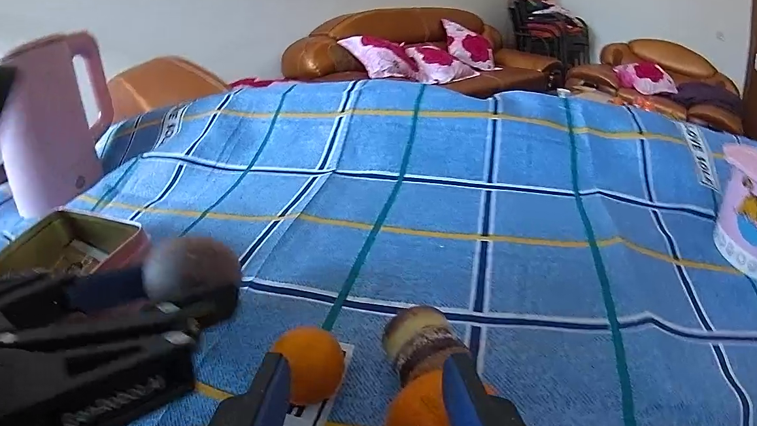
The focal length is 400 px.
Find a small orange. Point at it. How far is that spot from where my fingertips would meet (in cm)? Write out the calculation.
Where the fingertips would meet: at (366, 369), depth: about 12.9 cm
Small orange: at (313, 355), depth: about 16.6 cm
Forward = object depth - fingertip depth = 16.6 - 12.9 = 3.7 cm
Right of the fingertips: about -2.2 cm
Down from the fingertips: about 0.5 cm
Total distance = sqrt(forward^2 + right^2 + down^2) = sqrt(3.7^2 + (-2.2)^2 + 0.5^2) = 4.3 cm
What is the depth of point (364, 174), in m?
0.355
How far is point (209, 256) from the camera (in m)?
0.175
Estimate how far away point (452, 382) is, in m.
0.108
